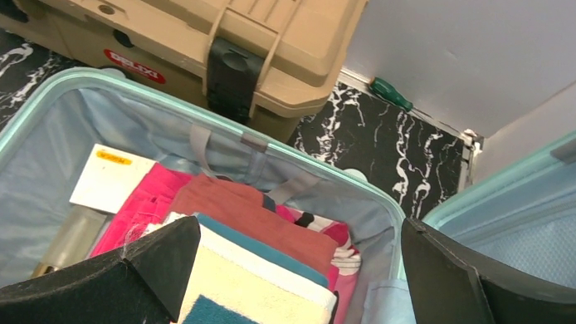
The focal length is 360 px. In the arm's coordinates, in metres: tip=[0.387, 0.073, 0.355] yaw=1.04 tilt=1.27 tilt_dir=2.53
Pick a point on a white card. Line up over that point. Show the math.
White card: at (113, 175)
Where the gripper would land: (248, 282)
Gap right in the image ~ -0.158 m
Gap up in the image ~ 0.132 m
Image right, in the arm's axes = (cos(yaw), sin(yaw)) = (cos(1.04), sin(1.04)) = (0.506, 0.862)
Image up, in the arm's axes = (-sin(yaw), cos(yaw)) = (-0.862, 0.506)
Move = gap right * image right + gap up * image up = -0.158 * (0.506, 0.862) + 0.132 * (-0.862, 0.506) = (-0.194, -0.069) m
New position = tip + move = (0.387, 0.073) + (-0.194, -0.069) = (0.193, 0.004) m
Distance to move = sqrt((-0.194)**2 + (-0.069)**2) = 0.206 m
Lined up already (within 0.02 m)? 0.206 >= 0.02, so no
